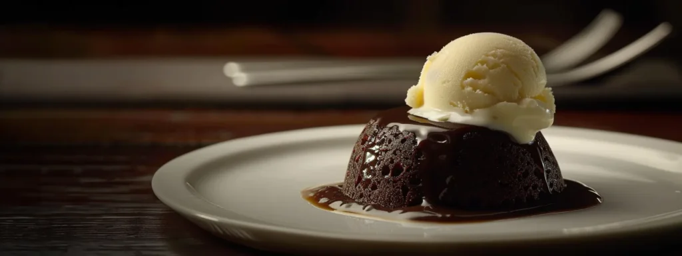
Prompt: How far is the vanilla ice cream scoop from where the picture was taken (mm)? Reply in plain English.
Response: It's roughly 363 millimeters from the lens.

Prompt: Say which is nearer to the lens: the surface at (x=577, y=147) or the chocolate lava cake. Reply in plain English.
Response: The chocolate lava cake is in front.

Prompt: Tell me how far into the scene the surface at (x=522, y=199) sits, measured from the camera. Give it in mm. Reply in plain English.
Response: It's about 360 millimeters away.

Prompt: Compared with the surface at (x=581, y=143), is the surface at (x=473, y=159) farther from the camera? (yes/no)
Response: no

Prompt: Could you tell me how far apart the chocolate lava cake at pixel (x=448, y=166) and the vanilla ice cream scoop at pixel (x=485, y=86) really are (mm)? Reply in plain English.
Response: They're about 32 millimeters apart.

